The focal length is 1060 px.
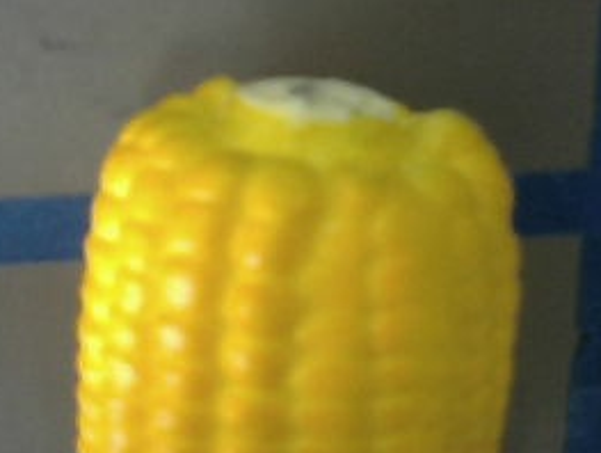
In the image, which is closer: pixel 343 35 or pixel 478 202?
pixel 478 202

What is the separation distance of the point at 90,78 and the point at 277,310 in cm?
4.7

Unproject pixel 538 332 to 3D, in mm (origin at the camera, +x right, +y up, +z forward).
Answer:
(35, -16, 163)

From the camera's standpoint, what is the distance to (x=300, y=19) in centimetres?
14.1

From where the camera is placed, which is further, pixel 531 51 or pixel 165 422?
pixel 531 51

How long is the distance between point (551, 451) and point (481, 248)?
0.214 feet

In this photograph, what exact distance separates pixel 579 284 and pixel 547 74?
3.2 cm

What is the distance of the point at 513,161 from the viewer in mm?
154

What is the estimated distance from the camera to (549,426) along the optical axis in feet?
0.555

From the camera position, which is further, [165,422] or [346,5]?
[346,5]

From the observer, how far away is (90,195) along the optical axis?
0.145 metres

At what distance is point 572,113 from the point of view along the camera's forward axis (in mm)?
152

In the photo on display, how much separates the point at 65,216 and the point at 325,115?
0.149 feet

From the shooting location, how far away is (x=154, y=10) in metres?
0.138

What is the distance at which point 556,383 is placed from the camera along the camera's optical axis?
0.547 feet

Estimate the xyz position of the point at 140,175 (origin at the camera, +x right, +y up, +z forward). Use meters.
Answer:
(-0.018, 0.006, 0.119)

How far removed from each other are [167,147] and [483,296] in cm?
3.8

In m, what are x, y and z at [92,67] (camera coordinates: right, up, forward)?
(-0.028, 0.021, 0.139)

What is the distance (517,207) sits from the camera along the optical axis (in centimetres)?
15.6

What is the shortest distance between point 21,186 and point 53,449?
0.042m

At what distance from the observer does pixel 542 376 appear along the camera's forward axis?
0.545 feet
